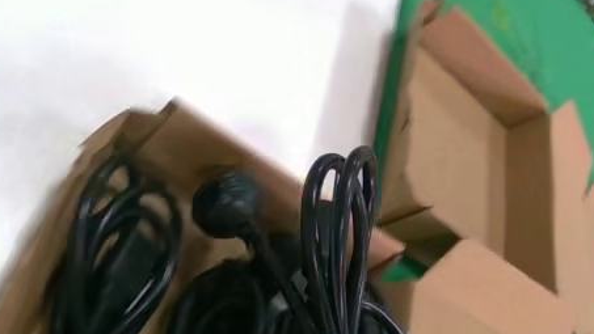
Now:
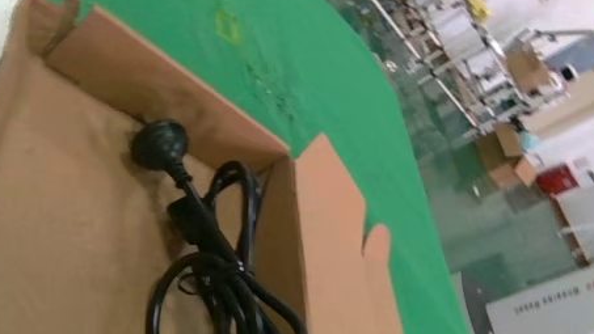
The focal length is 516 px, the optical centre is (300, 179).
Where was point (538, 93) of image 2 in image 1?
out of view
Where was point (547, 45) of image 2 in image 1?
out of view
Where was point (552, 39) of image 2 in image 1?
out of view
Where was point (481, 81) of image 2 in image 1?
out of view
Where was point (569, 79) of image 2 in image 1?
out of view
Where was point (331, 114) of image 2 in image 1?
[568, 93]
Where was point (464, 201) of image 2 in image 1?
out of view
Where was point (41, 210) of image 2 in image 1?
[415, 116]
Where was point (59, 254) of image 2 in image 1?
[422, 141]
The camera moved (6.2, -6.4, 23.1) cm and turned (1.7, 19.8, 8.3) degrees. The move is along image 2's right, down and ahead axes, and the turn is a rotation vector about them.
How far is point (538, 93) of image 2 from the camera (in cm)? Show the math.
In image 1: out of view, so can't triangulate
Estimated depth ~ 503.5 cm
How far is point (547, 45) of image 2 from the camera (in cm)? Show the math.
In image 1: out of view, so can't triangulate
Estimated depth ~ 553.9 cm
